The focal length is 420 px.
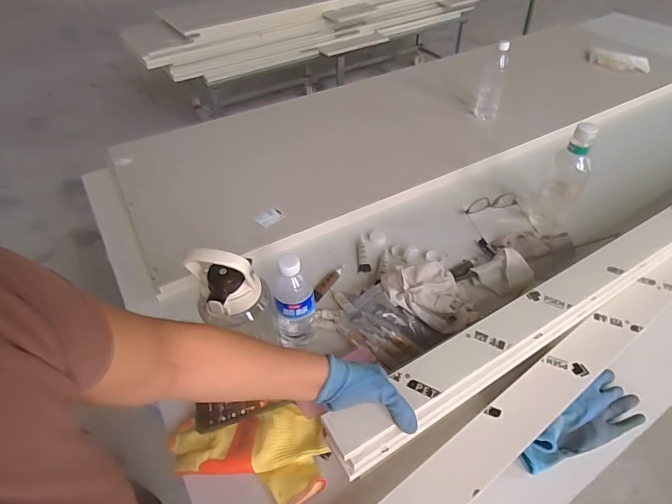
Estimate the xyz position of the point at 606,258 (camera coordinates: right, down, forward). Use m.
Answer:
(0.477, 0.012, 0.733)

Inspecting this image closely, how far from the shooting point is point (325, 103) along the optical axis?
145.8 centimetres

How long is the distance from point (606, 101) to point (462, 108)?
0.575 m

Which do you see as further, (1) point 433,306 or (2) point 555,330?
(1) point 433,306

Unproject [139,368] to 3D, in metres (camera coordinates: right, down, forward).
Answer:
(-0.158, 0.094, 0.336)

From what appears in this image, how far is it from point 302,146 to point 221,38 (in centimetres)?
121.4

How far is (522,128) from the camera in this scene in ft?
5.094

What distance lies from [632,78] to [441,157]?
0.757 metres

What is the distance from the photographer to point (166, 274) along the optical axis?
2.840 feet

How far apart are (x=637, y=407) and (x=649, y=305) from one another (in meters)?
0.191

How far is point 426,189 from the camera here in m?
1.073

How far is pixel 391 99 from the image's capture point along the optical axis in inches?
57.21

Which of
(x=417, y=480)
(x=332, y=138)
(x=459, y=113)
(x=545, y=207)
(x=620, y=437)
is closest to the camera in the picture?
(x=417, y=480)

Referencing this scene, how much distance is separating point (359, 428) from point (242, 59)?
7.926ft

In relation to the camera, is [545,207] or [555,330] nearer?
[555,330]

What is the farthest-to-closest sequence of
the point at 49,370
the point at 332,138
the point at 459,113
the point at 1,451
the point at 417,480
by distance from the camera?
the point at 332,138
the point at 459,113
the point at 417,480
the point at 49,370
the point at 1,451

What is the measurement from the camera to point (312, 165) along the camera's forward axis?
1552 millimetres

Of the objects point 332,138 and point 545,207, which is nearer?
point 545,207

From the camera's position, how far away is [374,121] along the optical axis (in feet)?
4.821

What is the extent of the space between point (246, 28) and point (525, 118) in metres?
1.609

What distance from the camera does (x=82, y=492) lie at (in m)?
0.257

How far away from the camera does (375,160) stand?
1.600 metres

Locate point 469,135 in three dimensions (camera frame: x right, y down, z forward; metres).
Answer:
(0.496, -0.431, 1.546)
